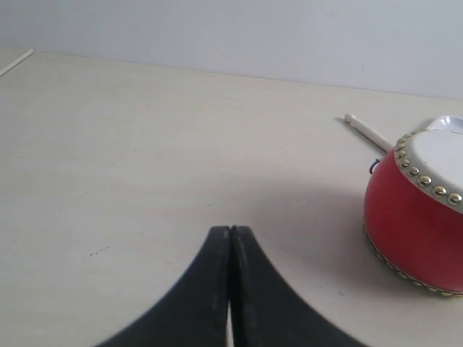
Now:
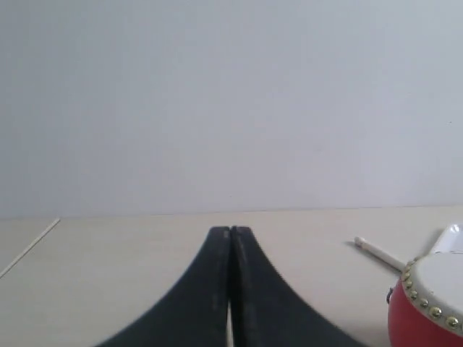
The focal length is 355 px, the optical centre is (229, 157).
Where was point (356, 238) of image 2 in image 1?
[346, 115]
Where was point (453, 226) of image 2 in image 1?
[444, 118]
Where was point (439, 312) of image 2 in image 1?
[428, 181]
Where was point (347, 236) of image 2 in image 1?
[338, 112]
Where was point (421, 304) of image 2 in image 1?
[411, 172]
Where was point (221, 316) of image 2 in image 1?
on the gripper
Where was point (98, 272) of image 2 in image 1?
[77, 109]
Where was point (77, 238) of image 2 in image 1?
[53, 74]
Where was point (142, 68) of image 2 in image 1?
out of view
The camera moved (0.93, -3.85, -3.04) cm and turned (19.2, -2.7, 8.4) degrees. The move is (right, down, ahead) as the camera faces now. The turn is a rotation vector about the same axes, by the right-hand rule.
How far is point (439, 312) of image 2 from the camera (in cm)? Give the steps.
In image 1: (428, 181)
Lens distortion: small
With the camera's turn undone = (428, 181) rotated by (-19.2, 2.7, -8.4) degrees = (476, 275)
Disparity in x = 476 - 439 = 37 px
Pixels from centre = 476 - 229 = 247 px
Depth = (focal length * move right - pixels from centre * move ahead) / disparity = (355 * 0.93 - 247 * (-3.04)) / 37 = (330.15 - (-750.88)) / 37 = 1081.03 / 37 = 29.2 cm
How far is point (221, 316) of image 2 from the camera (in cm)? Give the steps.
In image 1: it moves with the camera, so can't triangulate
Depth ≈ 6.8 cm
